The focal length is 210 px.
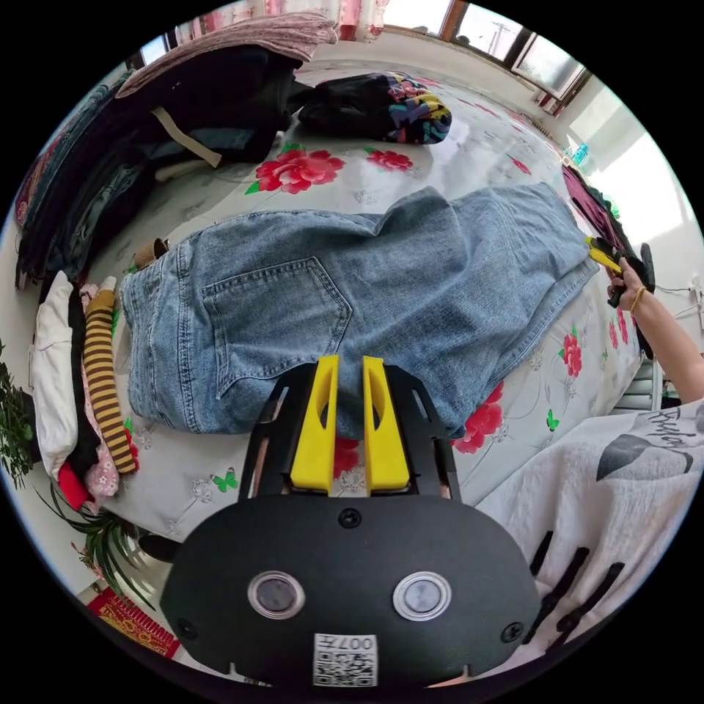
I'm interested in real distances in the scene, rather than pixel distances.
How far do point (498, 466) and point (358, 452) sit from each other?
0.192 m

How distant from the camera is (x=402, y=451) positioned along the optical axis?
72 millimetres

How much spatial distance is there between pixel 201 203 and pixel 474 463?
570mm

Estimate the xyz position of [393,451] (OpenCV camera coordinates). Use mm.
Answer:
(14, 34, 71)

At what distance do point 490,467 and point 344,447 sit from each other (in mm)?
194

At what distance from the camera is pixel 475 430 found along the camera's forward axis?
218 millimetres

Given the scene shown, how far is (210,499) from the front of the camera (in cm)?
18.5

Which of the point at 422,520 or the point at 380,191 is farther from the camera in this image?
the point at 380,191

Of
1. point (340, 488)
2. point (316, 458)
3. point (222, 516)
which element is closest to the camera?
point (222, 516)

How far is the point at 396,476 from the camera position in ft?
0.207

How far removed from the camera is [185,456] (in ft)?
0.617

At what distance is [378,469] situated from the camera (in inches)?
2.57

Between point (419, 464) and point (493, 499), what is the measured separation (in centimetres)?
26.1

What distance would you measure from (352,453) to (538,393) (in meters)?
0.279

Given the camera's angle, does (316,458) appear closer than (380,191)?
Yes

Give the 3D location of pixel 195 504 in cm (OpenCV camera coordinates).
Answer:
(-20.8, 19.0, 17.8)

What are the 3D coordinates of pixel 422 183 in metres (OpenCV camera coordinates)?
(0.111, -0.290, 0.258)

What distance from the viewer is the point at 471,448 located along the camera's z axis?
0.215 m

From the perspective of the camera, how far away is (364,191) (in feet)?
0.813

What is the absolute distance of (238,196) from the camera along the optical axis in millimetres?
236

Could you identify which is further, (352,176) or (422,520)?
(352,176)

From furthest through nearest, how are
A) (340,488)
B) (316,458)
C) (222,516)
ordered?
1. (340,488)
2. (316,458)
3. (222,516)
